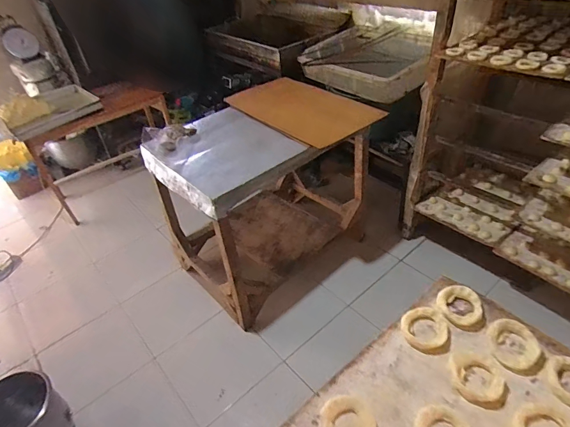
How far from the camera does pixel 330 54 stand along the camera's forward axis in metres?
2.249

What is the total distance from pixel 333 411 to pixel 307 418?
0.036 meters

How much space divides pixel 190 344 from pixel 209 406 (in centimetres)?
30.4

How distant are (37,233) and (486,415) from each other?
2.743 meters

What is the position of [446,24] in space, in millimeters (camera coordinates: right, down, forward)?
(586, -686, 1358)

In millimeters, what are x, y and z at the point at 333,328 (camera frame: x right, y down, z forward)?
(227, 536, 1737)

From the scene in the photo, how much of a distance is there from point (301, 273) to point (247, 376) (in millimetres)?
526

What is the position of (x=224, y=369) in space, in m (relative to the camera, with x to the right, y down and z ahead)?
(-0.258, 0.668, 1.600)

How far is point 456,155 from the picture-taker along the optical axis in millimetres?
2074

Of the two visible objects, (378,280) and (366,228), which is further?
(366,228)

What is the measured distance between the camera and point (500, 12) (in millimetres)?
1650

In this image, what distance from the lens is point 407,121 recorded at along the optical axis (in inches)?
72.63

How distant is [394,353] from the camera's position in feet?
1.780

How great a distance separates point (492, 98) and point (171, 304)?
1.851 meters

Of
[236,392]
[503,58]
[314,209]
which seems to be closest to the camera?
[503,58]

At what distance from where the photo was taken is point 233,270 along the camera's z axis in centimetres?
154.7

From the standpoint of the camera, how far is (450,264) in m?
1.903

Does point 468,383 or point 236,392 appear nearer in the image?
point 468,383

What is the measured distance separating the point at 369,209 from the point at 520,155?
2.576 ft

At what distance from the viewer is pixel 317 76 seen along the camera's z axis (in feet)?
6.975

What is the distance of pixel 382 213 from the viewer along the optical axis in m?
2.168

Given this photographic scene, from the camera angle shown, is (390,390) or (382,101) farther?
(382,101)

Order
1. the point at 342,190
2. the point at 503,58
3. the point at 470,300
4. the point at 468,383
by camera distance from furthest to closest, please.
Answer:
the point at 342,190 → the point at 503,58 → the point at 470,300 → the point at 468,383
